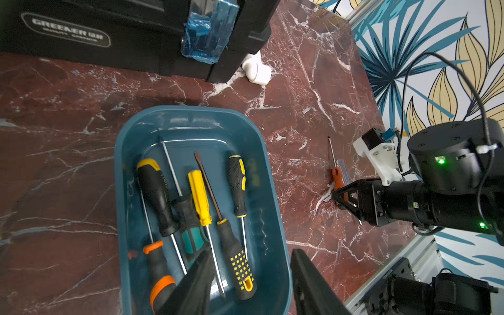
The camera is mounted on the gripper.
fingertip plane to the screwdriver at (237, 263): 3.1 in
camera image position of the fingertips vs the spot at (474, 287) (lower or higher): Higher
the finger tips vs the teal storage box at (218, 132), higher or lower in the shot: Lower
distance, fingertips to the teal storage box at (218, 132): 7.6 in
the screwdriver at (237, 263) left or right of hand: Left
